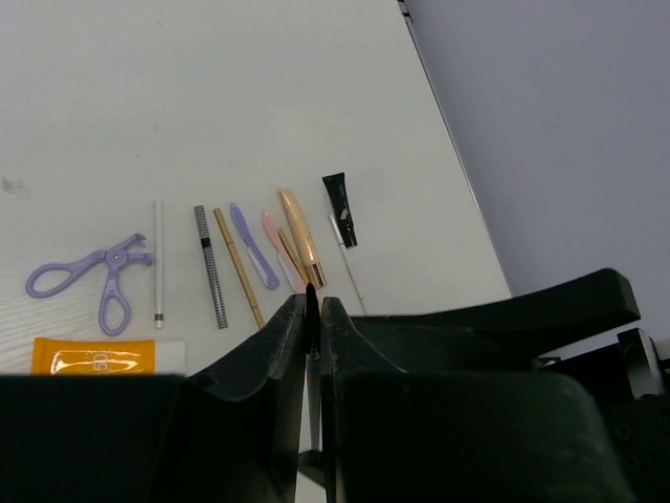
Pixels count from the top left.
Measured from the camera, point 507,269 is 74.9 cm away.
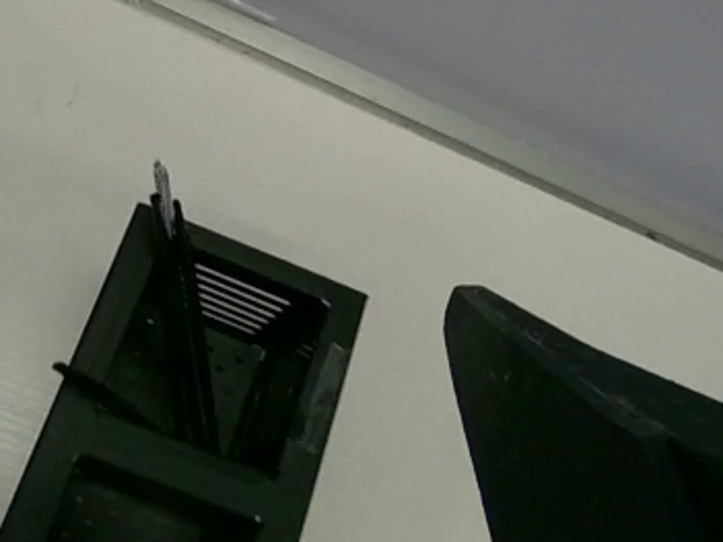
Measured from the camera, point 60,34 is 47.3 cm away.
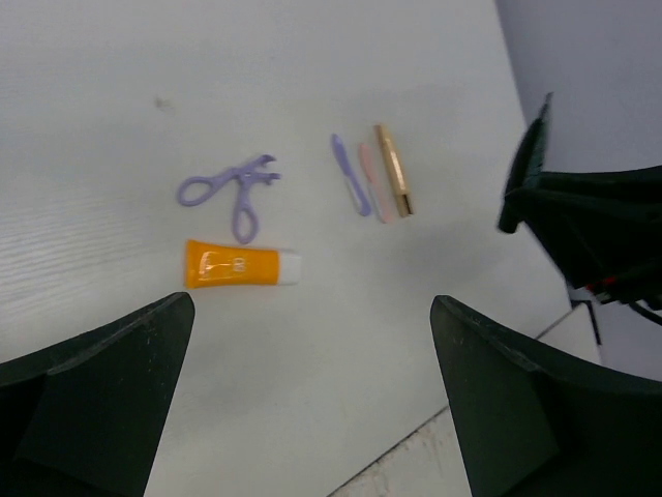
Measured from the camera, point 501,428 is 9.1 cm away.
